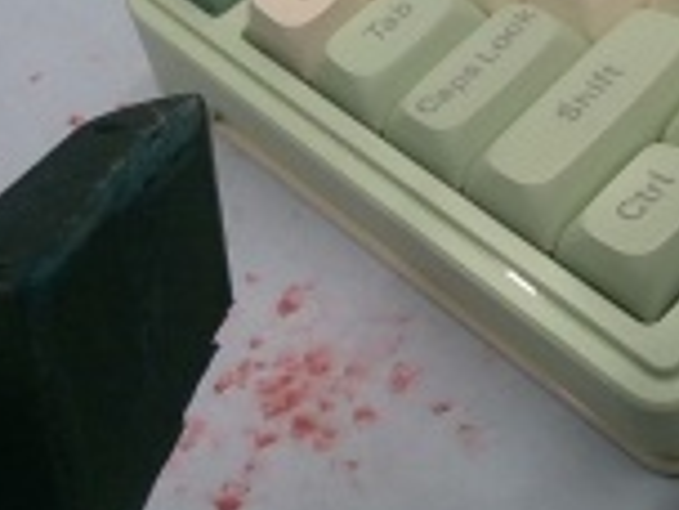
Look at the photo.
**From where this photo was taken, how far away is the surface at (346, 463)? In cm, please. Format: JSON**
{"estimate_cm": 15.6}

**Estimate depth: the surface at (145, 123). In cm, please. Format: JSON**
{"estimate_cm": 10.2}

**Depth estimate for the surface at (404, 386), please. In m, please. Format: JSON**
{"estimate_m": 0.159}

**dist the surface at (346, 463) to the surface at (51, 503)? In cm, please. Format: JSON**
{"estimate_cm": 8.0}

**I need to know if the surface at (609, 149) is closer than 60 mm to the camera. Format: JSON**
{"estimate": false}

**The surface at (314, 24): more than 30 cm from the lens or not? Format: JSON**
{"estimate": false}

